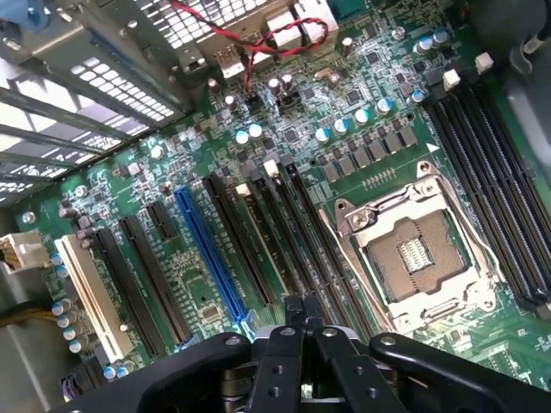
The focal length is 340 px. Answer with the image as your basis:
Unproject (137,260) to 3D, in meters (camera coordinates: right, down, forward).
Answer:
(-0.091, 0.033, 0.222)

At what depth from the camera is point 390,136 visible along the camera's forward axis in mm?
204

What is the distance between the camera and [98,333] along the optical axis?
0.211 metres

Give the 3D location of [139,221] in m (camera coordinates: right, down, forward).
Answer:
(-0.089, 0.007, 0.223)

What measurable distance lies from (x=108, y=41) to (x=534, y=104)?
0.223 metres

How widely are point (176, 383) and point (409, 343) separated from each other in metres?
0.068

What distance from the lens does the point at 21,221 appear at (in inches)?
8.99

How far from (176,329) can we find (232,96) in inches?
5.88

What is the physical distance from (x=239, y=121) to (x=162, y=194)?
7.0 cm

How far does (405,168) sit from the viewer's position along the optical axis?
0.210 metres

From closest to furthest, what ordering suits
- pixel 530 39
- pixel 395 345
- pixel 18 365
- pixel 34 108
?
pixel 395 345 → pixel 34 108 → pixel 530 39 → pixel 18 365

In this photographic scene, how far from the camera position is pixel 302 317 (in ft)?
0.436

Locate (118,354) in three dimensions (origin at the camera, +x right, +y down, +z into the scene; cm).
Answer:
(-9.8, 9.1, 21.0)

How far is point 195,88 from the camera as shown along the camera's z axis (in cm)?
21.9

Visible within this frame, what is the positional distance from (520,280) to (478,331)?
0.040 metres

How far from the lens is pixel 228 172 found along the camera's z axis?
21.8 cm

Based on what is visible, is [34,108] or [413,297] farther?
[413,297]

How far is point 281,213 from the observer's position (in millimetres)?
213

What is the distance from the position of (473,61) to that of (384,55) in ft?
0.178

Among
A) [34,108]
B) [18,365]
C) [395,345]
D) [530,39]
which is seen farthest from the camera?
[18,365]

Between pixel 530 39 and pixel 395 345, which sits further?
pixel 530 39

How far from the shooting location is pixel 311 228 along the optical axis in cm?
21.3

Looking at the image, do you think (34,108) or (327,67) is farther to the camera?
(327,67)
